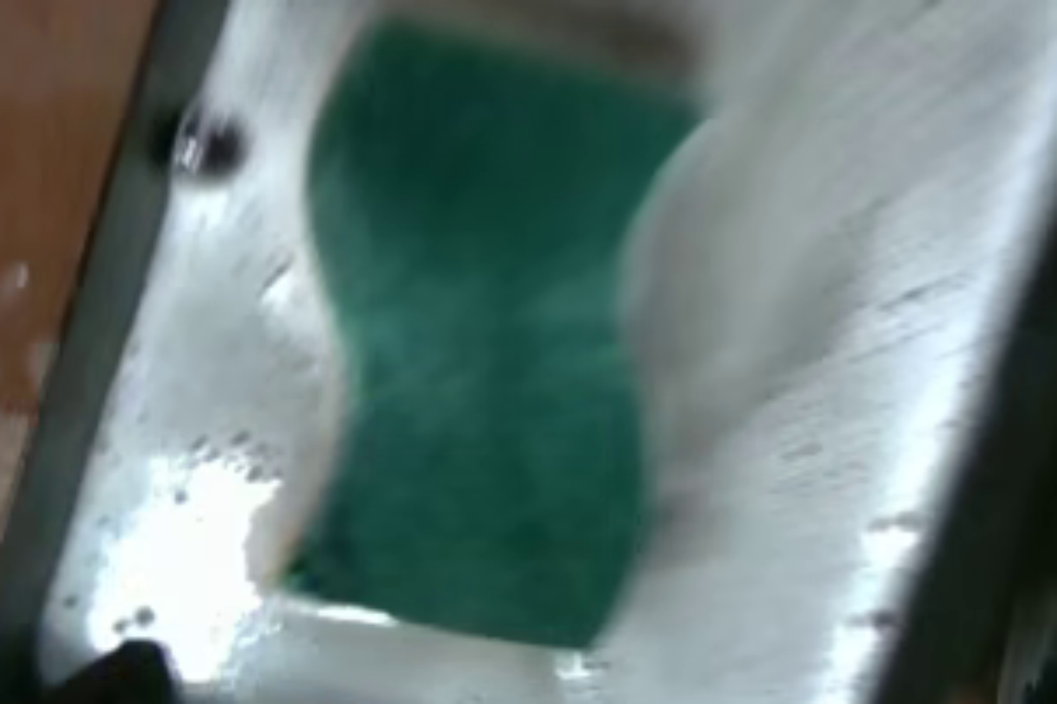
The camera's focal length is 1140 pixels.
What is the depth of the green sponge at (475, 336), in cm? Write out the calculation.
Physical span ~ 11.2 cm
Opposite edges: (436, 626), (514, 50)
Span in pixels = sqrt((514 - 436)**2 + (626 - 50)**2) = 581 px
Depth = focal length * physical span / span in pixels = 1140 * 11.2 / 581 = 22.0 cm
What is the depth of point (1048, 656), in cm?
26.9
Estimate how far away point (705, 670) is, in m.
0.254
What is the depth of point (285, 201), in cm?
22.5
